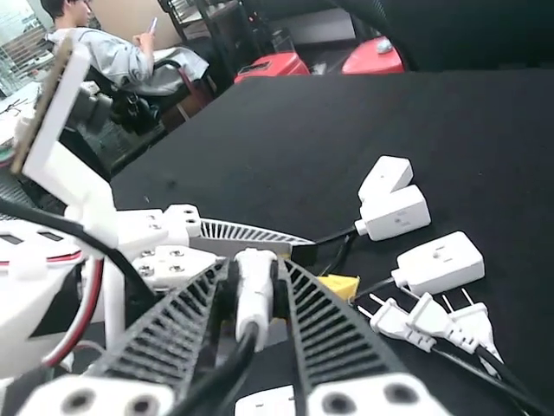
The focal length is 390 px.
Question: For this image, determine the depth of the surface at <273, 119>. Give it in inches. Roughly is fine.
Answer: Around 24 in.

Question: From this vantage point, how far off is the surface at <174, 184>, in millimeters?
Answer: Around 589 mm.

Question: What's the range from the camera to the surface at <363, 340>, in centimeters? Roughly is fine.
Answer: Around 9 cm.

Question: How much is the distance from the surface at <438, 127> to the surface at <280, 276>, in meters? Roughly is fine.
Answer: Around 0.36 m.

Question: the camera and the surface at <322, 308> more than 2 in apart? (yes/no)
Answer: Yes.

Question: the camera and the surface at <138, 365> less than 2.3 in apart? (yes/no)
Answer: No.

